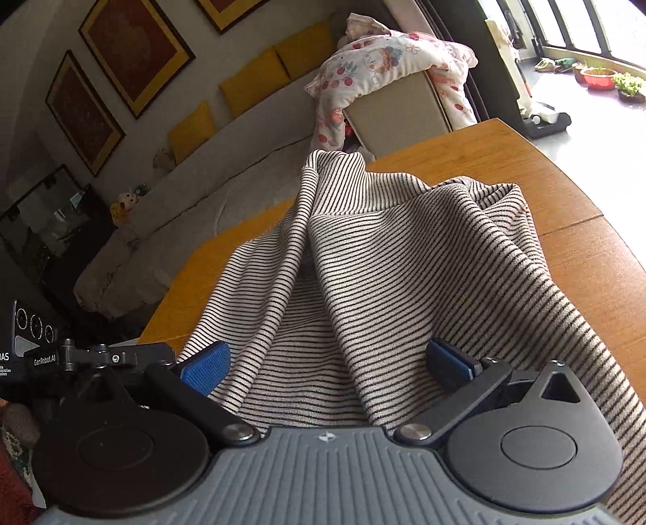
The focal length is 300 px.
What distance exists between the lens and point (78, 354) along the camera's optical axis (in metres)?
0.13

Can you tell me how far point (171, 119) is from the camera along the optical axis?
161.3 centimetres

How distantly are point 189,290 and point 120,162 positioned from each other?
2281mm

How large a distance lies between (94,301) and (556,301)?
2.50 metres

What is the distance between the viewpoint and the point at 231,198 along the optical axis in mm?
1101

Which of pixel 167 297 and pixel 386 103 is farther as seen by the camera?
pixel 386 103

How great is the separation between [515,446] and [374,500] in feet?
0.11

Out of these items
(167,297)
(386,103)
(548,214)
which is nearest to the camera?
(548,214)

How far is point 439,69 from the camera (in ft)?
1.83

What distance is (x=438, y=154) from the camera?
0.34 m

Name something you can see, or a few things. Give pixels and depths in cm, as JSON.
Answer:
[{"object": "floral blanket", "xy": [384, 56], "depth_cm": 55.8}]

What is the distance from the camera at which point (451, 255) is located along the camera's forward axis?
0.474ft

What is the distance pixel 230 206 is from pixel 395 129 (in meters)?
0.67

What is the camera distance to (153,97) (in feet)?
4.96

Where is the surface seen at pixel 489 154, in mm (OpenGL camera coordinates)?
(178, 130, -276)

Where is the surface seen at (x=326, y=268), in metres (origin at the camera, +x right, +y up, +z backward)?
(-0.001, 0.003, -0.172)

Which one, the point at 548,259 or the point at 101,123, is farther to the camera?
the point at 101,123

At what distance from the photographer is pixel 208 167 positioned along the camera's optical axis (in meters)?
1.61
